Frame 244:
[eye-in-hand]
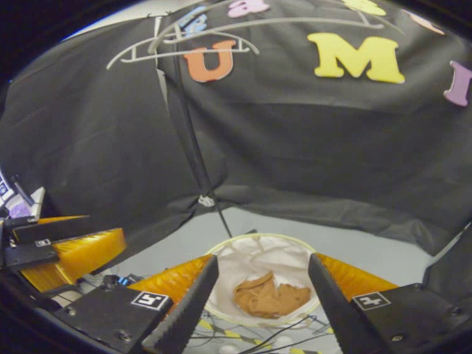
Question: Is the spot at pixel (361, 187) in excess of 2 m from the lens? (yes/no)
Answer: No

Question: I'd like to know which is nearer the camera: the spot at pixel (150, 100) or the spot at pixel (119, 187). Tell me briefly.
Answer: The spot at pixel (150, 100) sits closer.

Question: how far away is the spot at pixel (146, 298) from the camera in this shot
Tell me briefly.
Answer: Somewhere near 0.068 m.

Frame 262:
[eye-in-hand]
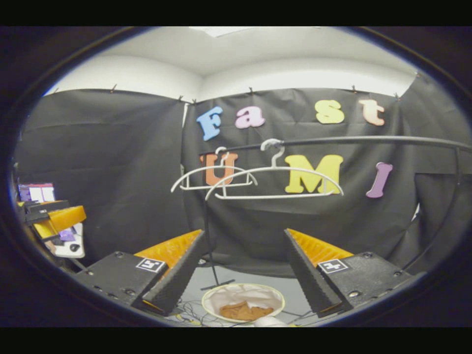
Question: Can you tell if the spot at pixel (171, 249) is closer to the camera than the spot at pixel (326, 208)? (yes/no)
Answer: Yes

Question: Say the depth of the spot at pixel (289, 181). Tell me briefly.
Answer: The depth is 0.900 m.

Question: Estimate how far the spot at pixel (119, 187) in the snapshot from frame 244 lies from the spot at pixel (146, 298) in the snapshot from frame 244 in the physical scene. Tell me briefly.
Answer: About 1.209 m apart.

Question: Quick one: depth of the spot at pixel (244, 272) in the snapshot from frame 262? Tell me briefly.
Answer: The spot at pixel (244, 272) in the snapshot from frame 262 sits about 1.064 m away.

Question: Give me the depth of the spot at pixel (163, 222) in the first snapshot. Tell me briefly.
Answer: The spot at pixel (163, 222) in the first snapshot sits about 1.300 m away.

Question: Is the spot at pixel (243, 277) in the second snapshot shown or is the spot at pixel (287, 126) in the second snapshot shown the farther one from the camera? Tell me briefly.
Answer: The spot at pixel (243, 277) in the second snapshot shown is the farther one.

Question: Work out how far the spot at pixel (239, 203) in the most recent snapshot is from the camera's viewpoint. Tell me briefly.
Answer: Somewhere near 1.103 m.

